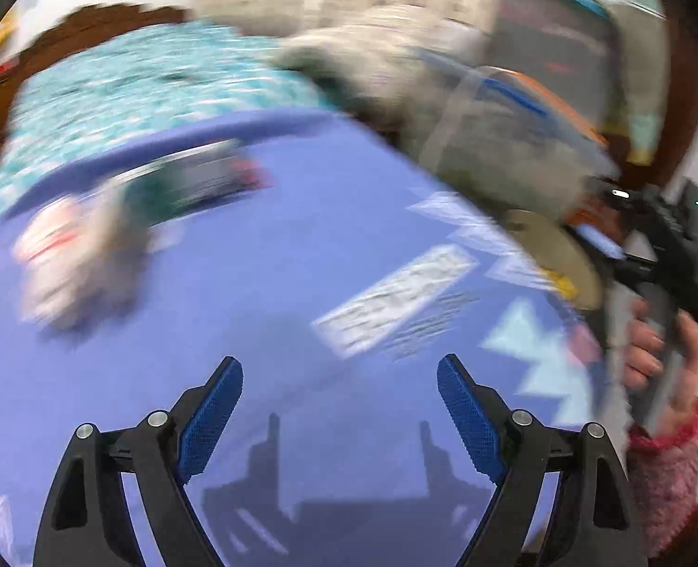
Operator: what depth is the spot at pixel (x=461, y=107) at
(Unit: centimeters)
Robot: Roughly 45.1 cm from the viewpoint.
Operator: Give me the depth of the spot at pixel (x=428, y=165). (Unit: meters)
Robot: Looks like 0.589 m.
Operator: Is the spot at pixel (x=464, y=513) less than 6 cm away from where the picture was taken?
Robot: nope
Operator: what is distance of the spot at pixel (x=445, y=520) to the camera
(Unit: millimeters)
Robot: Roughly 128 mm.
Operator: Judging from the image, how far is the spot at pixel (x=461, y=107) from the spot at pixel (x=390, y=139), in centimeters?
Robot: Roughly 23.0 cm.
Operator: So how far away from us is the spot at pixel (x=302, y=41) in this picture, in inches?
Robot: The depth is 19.5 in.
